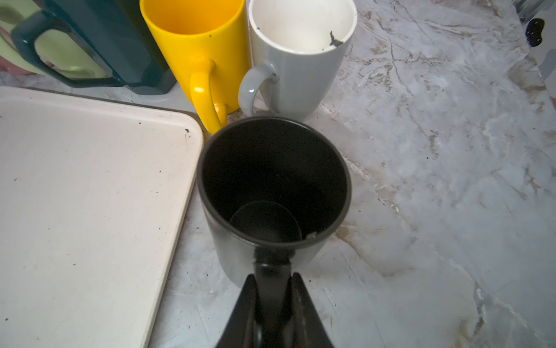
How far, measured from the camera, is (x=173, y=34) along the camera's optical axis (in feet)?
0.451

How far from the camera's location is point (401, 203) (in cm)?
20.4

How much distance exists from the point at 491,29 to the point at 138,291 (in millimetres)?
549

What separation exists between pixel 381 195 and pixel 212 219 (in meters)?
0.186

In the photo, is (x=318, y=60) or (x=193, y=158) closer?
(x=318, y=60)

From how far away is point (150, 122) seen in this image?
22.4cm

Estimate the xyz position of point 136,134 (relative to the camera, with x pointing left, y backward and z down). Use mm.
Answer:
(154, -219, -40)

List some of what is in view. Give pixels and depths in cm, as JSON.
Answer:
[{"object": "smooth cream tray", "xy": [90, 196], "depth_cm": 19.6}, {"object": "veined marble desk", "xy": [436, 151], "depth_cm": 22.4}]

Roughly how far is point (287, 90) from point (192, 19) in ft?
0.389

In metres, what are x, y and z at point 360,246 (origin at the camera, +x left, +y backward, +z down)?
(-0.084, -0.189, 0.068)

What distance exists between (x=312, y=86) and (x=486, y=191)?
221 mm

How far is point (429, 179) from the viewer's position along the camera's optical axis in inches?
8.38

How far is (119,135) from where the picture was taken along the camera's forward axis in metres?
0.219

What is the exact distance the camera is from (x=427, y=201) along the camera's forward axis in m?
0.205

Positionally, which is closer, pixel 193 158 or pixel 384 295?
pixel 384 295

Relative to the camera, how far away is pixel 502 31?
0.291m

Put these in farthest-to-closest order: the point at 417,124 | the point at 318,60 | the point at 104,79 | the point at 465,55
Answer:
the point at 465,55 → the point at 417,124 → the point at 104,79 → the point at 318,60

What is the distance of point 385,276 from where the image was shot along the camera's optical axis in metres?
0.181
